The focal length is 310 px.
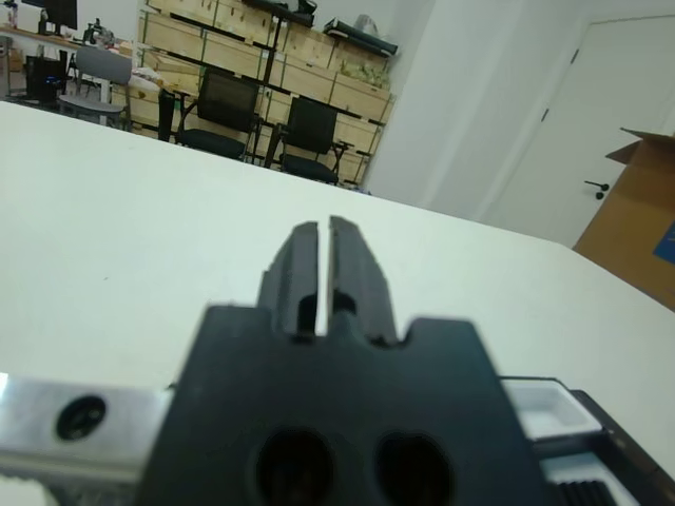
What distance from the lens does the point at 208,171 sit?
0.559 meters

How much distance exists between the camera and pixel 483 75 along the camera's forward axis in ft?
9.315

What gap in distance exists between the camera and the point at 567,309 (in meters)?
0.454

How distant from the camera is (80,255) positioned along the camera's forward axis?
245 millimetres

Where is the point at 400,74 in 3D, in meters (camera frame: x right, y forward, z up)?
(0.770, 3.055, 1.782)

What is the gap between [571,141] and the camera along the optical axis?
2.512 meters

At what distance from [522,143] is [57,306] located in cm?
369.7

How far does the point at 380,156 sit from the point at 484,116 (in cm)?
102.9

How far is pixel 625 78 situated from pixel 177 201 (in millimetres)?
3227

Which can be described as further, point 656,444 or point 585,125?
point 585,125

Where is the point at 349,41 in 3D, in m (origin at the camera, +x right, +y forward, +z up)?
(0.294, 3.299, 2.274)

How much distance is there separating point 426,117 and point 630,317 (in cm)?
293.5

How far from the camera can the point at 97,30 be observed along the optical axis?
3.197 metres

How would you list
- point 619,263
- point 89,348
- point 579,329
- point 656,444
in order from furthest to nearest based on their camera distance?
1. point 619,263
2. point 579,329
3. point 656,444
4. point 89,348

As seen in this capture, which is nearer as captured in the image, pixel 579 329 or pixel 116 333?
pixel 116 333

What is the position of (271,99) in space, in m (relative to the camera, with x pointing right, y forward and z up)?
(-0.518, 3.191, 1.598)

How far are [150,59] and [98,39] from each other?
615 mm

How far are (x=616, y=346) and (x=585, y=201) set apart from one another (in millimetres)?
2525

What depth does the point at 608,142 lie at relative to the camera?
2.224m

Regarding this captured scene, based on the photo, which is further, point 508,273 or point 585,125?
point 585,125

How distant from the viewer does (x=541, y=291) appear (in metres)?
0.495

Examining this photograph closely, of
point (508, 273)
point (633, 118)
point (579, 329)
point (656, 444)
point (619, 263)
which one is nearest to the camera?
point (656, 444)

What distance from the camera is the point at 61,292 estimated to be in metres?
0.205
